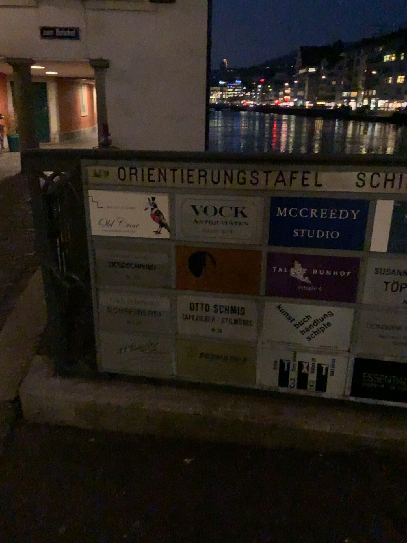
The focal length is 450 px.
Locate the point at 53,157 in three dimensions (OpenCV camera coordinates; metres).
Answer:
(-0.59, -0.43, 1.78)

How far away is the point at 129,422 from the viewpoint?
194 cm

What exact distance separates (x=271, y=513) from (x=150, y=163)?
129cm

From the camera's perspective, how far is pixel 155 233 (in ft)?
5.69

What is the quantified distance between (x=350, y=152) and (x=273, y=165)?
26 cm

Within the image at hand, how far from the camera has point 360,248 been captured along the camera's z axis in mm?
1589

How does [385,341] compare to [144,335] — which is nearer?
[385,341]

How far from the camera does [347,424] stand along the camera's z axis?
176cm

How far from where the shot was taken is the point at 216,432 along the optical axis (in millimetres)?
1859

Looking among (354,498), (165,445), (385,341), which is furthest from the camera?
(165,445)

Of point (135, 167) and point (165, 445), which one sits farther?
point (165, 445)

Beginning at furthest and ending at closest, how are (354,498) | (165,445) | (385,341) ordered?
(165,445) → (385,341) → (354,498)

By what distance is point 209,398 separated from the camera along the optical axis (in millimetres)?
1893

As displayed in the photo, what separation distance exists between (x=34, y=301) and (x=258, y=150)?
91.6 inches

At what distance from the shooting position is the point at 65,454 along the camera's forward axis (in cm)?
183

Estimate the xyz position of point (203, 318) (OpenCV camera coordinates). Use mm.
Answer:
(4, 212, 1810)

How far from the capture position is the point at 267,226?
163 cm

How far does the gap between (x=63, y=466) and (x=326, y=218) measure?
1379 mm

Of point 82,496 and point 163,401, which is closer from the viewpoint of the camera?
point 82,496

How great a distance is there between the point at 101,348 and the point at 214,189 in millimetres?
861

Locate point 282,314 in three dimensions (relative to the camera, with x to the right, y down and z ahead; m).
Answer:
(0.31, 0.19, 1.73)

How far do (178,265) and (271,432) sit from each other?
0.78 metres

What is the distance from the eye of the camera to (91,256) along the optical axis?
6.01 feet
